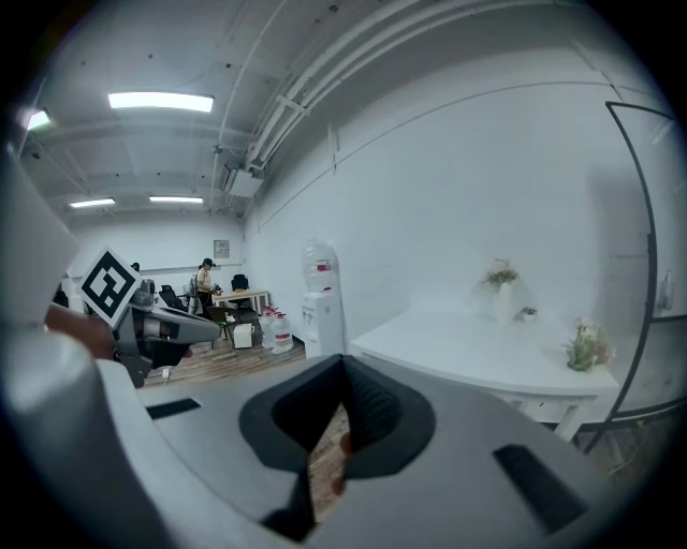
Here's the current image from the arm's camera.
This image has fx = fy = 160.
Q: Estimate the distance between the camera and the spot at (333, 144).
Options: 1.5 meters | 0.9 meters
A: 1.5 meters
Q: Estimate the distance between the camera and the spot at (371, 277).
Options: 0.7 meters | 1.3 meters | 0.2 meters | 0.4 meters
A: 1.3 meters
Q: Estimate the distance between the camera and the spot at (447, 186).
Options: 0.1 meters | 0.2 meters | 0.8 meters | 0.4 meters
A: 0.8 meters
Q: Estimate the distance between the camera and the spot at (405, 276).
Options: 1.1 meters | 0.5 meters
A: 1.1 meters
